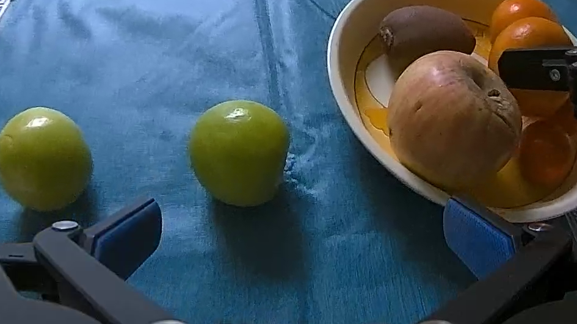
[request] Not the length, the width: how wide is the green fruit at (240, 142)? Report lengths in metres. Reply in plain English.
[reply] Probably around 0.049 meters.
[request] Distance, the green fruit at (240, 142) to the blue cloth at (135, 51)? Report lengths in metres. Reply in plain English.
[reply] ~0.141 meters
